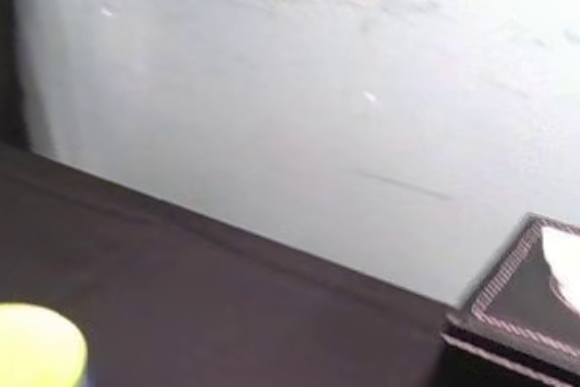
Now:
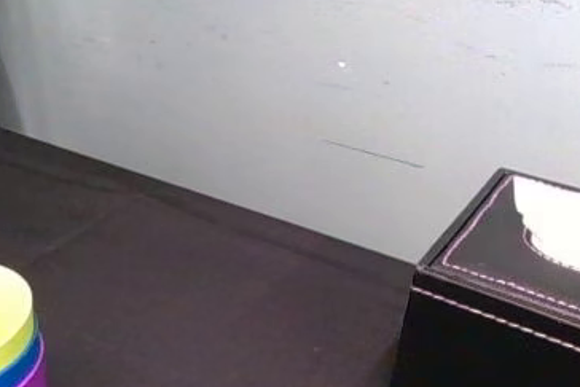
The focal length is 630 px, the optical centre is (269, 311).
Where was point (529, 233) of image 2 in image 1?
[558, 284]
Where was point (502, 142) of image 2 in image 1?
[529, 176]
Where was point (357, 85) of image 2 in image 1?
[385, 117]
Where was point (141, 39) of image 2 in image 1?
[172, 66]
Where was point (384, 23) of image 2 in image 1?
[413, 58]
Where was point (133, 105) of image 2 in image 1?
[163, 130]
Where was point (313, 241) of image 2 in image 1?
[341, 276]
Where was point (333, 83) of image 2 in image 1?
[361, 114]
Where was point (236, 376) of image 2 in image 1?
out of view
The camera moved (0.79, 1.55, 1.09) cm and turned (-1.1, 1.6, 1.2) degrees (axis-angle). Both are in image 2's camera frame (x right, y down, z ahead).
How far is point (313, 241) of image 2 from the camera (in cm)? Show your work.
In image 1: (341, 276)
Lens distortion: small
With the camera's turn undone = (341, 276) rotated by (1.1, -1.6, -1.2) degrees = (322, 263)
Shift in y = 263 - 241 = 22 px
Pixels from centre = 263 - 311 = -48 px
Depth = (focal length * move down - pixels from centre * move ahead) / shift = (630 * 1.55 - (-48) * 1.09) / 22 = (976.5 - (-52.32)) / 22 = 1028.82 / 22 = 46.8 cm
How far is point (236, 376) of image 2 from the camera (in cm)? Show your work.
In image 1: out of view, so can't triangulate
Depth: about 34.8 cm
